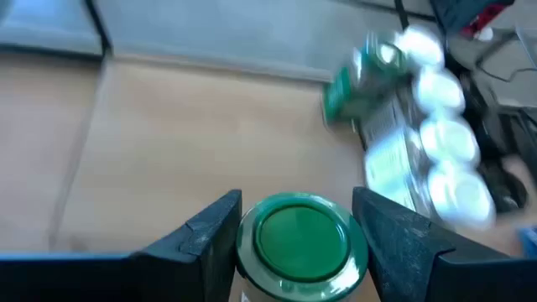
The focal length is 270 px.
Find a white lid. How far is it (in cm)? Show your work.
Pixel: (450, 145)
Opposite edges: (421, 139), (477, 142)
Apparent span = √((477 − 421)² + (142 − 139)²) = 56 px
Actual span ≈ 4.5 cm
Depth = focal length × actual span ÷ apparent span = 270 × 4.5 ÷ 56 = 21.7 cm
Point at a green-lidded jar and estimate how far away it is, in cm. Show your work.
Pixel: (303, 244)
Opposite edges: (237, 247), (367, 247)
Apparent span = 367 − 237 = 130 px
Actual span ≈ 4.1 cm
Depth = focal length × actual span ÷ apparent span = 270 × 4.1 ÷ 130 = 8.5 cm
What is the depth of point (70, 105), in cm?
30.8
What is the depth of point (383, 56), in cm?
23.8
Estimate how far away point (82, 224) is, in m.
0.225
